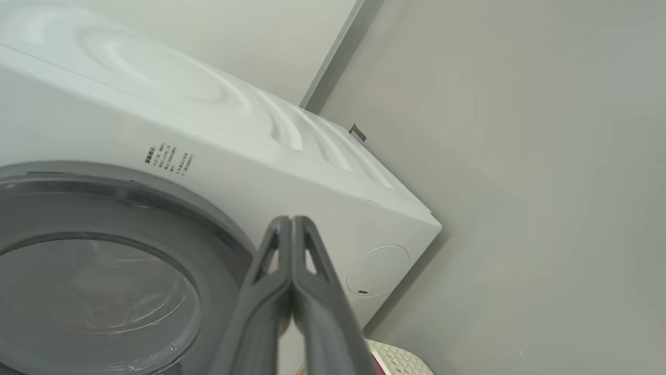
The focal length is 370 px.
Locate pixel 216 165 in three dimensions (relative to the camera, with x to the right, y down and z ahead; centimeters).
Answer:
(-13.6, -2.6, 41.2)

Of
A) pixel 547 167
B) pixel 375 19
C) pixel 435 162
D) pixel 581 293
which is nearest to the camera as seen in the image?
pixel 581 293

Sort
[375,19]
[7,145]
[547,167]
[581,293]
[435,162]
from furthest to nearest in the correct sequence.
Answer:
[375,19] → [435,162] → [547,167] → [581,293] → [7,145]

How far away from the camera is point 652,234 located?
0.42m

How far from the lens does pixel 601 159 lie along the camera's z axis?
1.654ft

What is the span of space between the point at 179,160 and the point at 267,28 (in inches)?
27.35

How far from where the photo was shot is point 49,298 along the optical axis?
439 mm

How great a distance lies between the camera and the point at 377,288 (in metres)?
0.58

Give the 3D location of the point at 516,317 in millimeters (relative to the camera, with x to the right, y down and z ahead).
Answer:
(240, 173, 500)

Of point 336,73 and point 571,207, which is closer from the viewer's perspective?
point 571,207

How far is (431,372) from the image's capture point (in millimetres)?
556

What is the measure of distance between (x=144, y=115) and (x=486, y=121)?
55.5 cm

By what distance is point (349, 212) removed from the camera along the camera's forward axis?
0.50 metres

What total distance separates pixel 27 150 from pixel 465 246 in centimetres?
61.3

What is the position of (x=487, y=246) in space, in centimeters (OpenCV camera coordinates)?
(23.1, 9.0, 58.1)

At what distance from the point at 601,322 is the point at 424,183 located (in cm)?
38.3

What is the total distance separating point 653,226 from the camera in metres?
0.43

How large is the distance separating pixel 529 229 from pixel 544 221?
22mm

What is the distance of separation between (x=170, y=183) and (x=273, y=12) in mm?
719

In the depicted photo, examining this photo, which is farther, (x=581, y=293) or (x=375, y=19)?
(x=375, y=19)

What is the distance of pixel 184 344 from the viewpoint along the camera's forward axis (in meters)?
0.52

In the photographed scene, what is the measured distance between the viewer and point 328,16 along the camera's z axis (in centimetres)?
101.0
